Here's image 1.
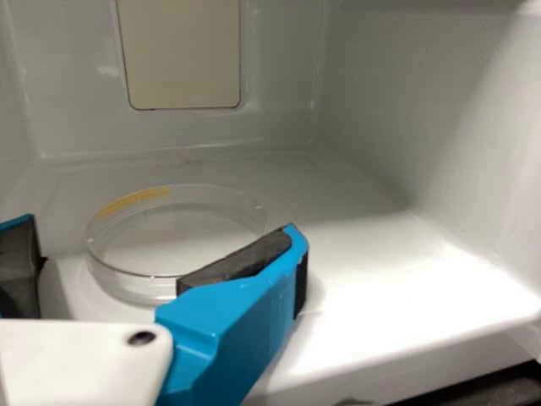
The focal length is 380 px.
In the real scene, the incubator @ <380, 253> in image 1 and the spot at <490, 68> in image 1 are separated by twelve centimetres, point to point.
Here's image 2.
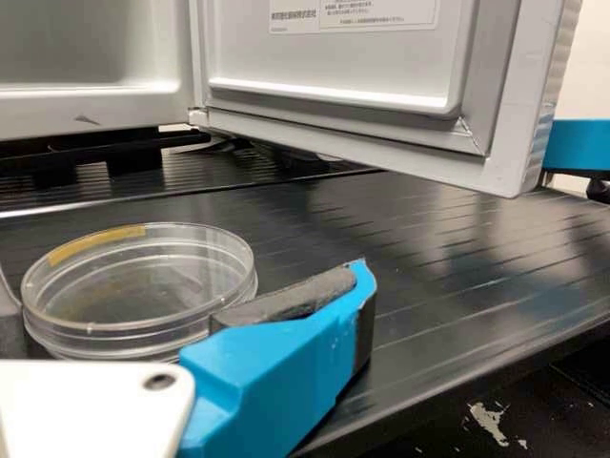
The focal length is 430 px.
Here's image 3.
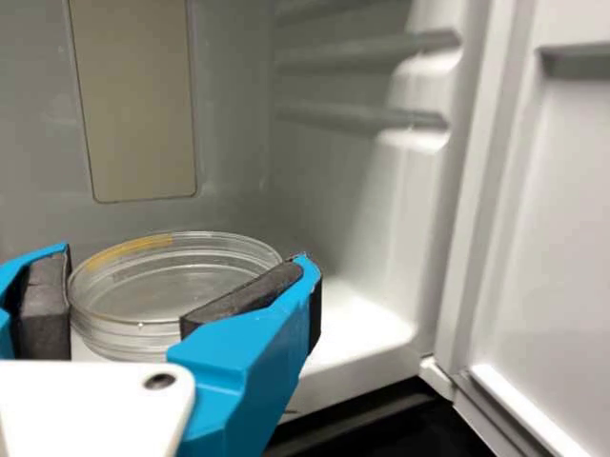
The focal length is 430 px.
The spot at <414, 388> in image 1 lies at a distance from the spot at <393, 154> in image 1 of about eighteen centimetres.
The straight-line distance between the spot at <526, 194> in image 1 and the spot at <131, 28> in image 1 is thirty-one centimetres.
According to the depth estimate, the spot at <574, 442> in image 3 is twenty centimetres from the camera.
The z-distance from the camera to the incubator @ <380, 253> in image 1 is twenty-three centimetres.
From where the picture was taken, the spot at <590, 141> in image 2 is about twenty-eight centimetres away.
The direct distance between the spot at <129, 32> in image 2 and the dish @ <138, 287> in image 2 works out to forty centimetres.
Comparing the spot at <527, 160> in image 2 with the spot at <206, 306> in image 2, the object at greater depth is the spot at <527, 160> in image 2.
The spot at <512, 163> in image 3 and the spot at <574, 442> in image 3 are fourteen centimetres apart.
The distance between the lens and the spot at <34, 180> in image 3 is forty-two centimetres.
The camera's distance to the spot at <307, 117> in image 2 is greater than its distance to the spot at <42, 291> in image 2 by sixteen centimetres.
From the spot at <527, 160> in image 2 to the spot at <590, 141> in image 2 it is nine centimetres.
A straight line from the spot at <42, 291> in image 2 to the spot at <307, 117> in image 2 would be twenty-two centimetres long.
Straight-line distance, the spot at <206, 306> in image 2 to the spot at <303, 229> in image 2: fourteen centimetres.
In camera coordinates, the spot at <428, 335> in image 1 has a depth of seventeen centimetres.
